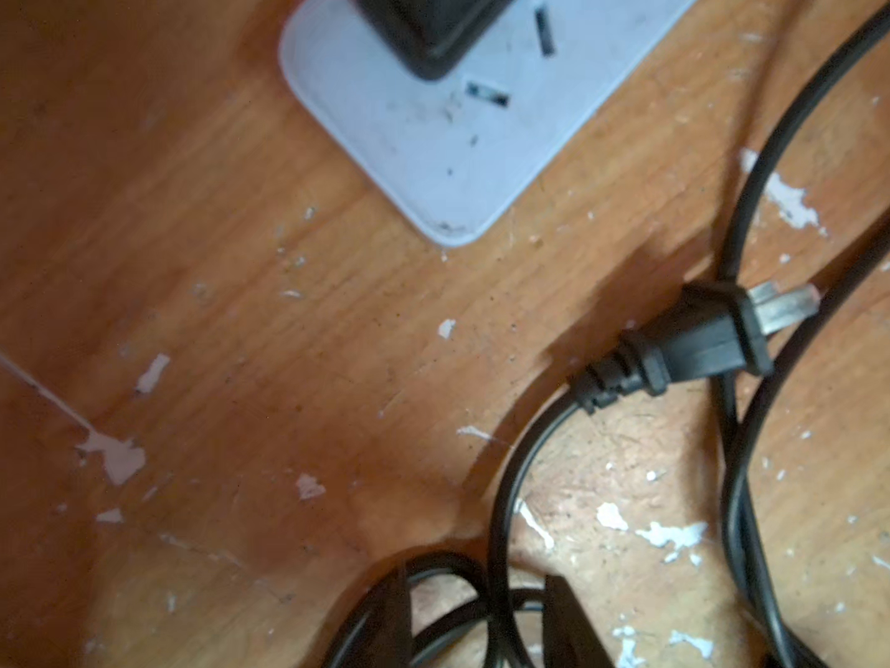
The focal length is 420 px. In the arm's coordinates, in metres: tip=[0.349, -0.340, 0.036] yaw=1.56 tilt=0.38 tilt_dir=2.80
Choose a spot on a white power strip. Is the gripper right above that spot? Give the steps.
White power strip: pixel (455, 141)
Spot straight below the gripper: (466, 563)
Error right in the image ≈ -0.002 m
Error up in the image ≈ 0.097 m
Image right, in the arm's axes = (cos(yaw), sin(yaw)) = (cos(1.56), sin(1.56)) = (0.011, 1.000)
Image up, in the arm's axes = (-sin(yaw), cos(yaw)) = (-1.000, 0.011)
Move = error right * image right + error up * image up = -0.002 * (0.011, 1.000) + 0.097 * (-1.000, 0.011) = (-0.097, -0.001) m
Target = tip + move = (0.349, -0.340) + (-0.097, -0.001) = (0.252, -0.341) m
Length of the move = sqrt((-0.097)^2 + (-0.001)^2) = 0.097 m
Lined up (within 0.02 m)? 0.097 >= 0.02, so no
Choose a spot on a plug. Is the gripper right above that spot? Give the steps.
Plug: pixel (709, 338)
Spot straight below the gripper: (466, 563)
Error right in the image ≈ 0.054 m
Error up in the image ≈ 0.055 m
Image right, in the arm's axes = (cos(yaw), sin(yaw)) = (cos(1.56), sin(1.56)) = (0.011, 1.000)
Image up, in the arm's axes = (-sin(yaw), cos(yaw)) = (-1.000, 0.011)
Move = error right * image right + error up * image up = 0.054 * (0.011, 1.000) + 0.055 * (-1.000, 0.011) = (-0.054, 0.055) m
Target = tip + move = (0.349, -0.340) + (-0.054, 0.055) = (0.295, -0.285) m
Length of the move = sqrt((-0.054)^2 + 0.055^2) = 0.077 m
Lined up (within 0.02 m)? 0.077 >= 0.02, so no
